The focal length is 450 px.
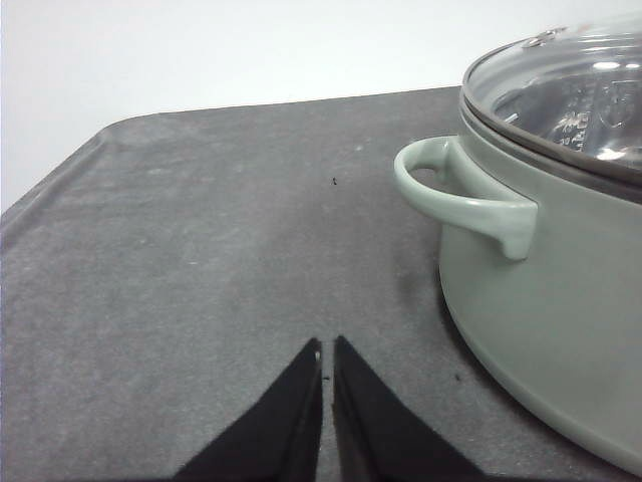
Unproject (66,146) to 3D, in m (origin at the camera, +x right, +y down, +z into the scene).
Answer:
(-0.435, -0.153, 0.746)

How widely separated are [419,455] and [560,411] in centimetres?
15.3

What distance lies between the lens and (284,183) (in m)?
0.487

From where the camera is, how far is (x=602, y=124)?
12.01 inches

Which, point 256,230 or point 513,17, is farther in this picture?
point 513,17

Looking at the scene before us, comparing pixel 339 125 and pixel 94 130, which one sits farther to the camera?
pixel 94 130

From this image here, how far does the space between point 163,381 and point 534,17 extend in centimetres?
68.1

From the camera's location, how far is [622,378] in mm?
164

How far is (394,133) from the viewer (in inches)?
22.80

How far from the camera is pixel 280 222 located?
16.50 inches

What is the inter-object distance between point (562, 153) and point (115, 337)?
290 mm

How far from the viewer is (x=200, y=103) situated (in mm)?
715

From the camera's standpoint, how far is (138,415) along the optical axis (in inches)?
10.09

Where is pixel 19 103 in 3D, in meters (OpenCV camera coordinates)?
(-0.487, -0.211, 0.707)

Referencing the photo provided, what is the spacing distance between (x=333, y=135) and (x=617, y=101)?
1.149 ft

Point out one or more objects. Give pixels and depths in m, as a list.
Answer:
- table [201, 251]: 0.389 m

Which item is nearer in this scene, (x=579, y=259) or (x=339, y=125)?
(x=579, y=259)

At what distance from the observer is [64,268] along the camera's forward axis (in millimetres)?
386
